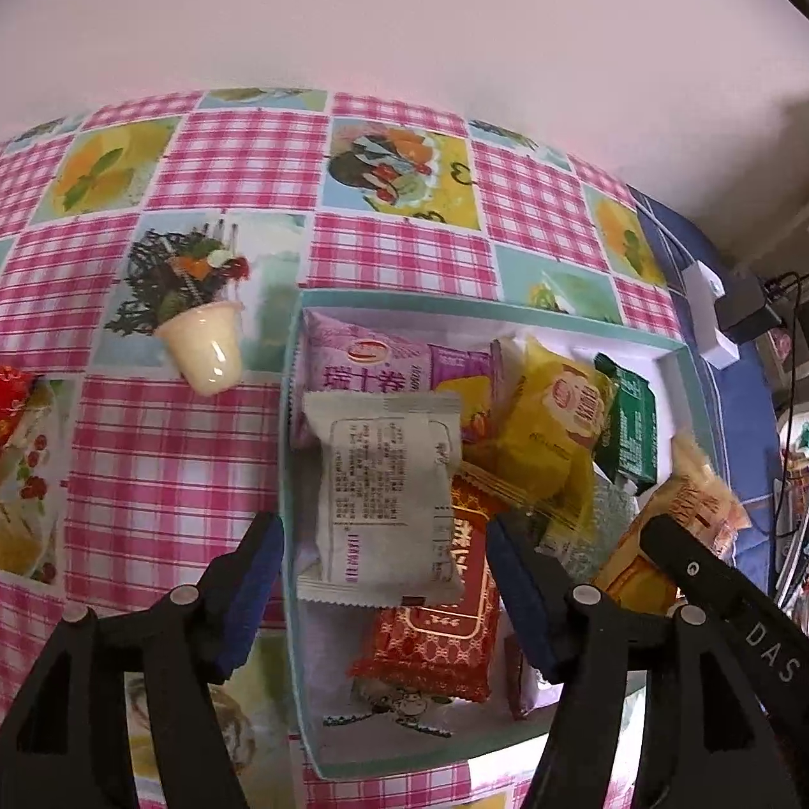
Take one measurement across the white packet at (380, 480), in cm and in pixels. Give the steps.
Real span: about 8.4 cm
Endpoints: (379, 607), (382, 394)
Apparent span = sqrt((382 - 379)^2 + (607 - 394)^2) = 213 px
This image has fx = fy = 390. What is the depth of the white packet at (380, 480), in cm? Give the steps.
Distance from the camera = focal length * real span / apparent span = 390 * 8.4 / 213 = 15.4 cm
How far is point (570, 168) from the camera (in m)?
0.306
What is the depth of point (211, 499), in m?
0.169
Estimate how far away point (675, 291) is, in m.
0.303
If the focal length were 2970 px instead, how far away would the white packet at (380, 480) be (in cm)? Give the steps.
Distance from the camera = focal length * real span / apparent span = 2970 * 8.4 / 213 = 117.1 cm
